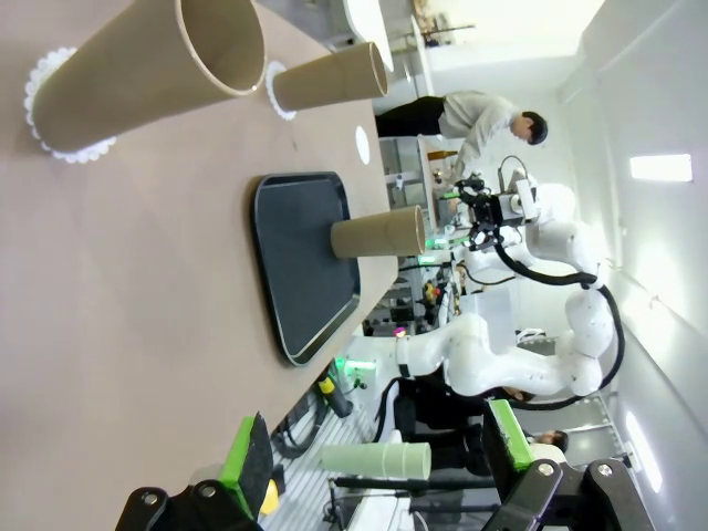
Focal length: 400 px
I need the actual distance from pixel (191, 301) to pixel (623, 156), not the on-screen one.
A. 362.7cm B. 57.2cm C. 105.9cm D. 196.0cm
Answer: A
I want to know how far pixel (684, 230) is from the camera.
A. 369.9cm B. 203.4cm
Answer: B
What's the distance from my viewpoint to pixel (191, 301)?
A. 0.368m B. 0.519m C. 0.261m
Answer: A
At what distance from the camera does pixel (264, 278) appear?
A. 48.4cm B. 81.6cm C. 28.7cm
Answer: A
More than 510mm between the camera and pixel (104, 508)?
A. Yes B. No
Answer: B
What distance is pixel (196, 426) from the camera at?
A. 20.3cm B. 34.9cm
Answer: B
